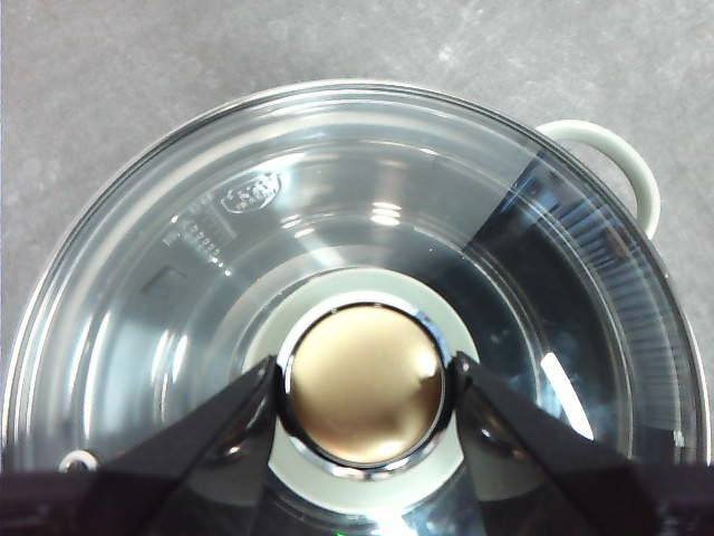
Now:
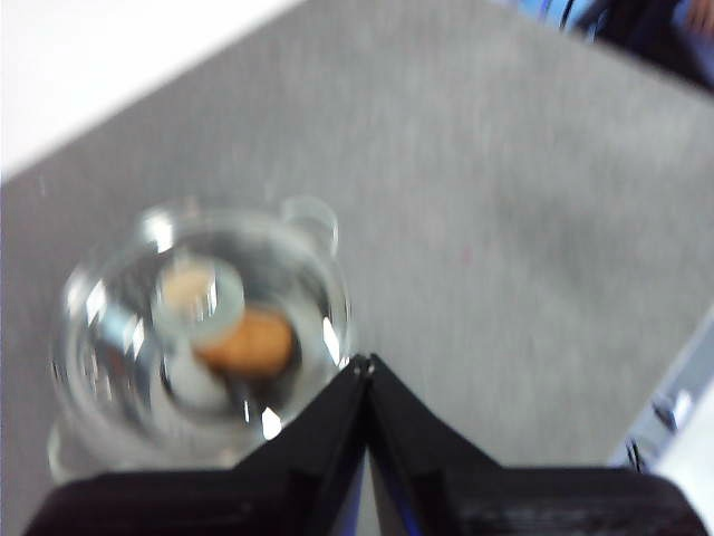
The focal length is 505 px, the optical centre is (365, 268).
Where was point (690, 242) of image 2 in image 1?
out of view
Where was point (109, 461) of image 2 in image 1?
hidden
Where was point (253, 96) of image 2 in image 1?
out of view
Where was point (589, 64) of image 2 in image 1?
out of view
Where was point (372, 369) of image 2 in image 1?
on the gripper
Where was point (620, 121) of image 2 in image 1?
out of view
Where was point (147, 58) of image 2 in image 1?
out of view
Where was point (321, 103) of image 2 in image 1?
out of view
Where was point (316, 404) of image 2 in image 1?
on the gripper
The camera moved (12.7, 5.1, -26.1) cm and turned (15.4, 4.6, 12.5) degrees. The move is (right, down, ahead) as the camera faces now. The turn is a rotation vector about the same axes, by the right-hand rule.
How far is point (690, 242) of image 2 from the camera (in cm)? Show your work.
Same point in image 1: out of view, so can't triangulate
Estimated depth ~ 61.6 cm
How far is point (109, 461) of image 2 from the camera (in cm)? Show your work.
Same point in image 1: hidden, so can't triangulate
Estimated depth ~ 49.8 cm
